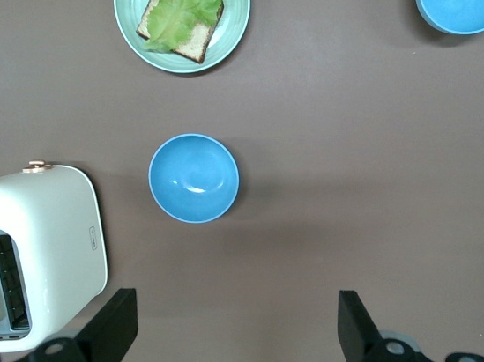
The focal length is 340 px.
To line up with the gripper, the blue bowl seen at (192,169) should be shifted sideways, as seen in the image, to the right.
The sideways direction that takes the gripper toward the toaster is left.
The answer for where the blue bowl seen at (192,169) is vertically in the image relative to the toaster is up.
